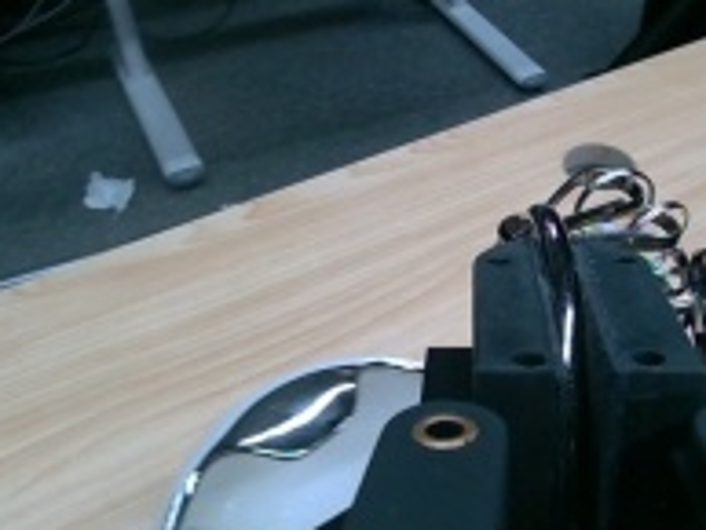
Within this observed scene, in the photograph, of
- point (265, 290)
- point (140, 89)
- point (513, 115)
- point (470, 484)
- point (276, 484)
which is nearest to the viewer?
point (470, 484)

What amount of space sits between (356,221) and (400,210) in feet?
0.093

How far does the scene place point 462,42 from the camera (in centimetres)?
182.2

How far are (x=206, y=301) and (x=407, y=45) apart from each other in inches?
58.07

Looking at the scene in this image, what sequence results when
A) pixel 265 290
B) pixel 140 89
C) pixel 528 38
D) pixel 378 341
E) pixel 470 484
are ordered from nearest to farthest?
pixel 470 484
pixel 378 341
pixel 265 290
pixel 140 89
pixel 528 38

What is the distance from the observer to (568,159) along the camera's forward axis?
523mm

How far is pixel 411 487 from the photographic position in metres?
0.065

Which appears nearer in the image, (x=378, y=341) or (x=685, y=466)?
(x=685, y=466)

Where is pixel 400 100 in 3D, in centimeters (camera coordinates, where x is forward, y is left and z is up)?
(167.2, -10.3, 34.6)

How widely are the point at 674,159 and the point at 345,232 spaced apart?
23.2 centimetres

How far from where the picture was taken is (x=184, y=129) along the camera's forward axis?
162.3 cm

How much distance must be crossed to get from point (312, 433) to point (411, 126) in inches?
55.28

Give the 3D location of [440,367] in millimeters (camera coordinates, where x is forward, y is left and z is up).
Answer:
(92, -10, -12)

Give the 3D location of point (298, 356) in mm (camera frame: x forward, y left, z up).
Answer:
(424, 27, -48)

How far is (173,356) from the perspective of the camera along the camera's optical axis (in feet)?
1.407

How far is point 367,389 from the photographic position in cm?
28.0

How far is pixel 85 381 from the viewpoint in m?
0.421

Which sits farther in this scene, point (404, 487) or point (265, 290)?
point (265, 290)

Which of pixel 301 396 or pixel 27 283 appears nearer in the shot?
pixel 301 396

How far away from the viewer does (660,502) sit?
78 millimetres

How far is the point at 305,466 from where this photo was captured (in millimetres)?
258

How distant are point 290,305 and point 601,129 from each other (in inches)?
10.13

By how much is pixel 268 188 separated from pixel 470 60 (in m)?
0.591
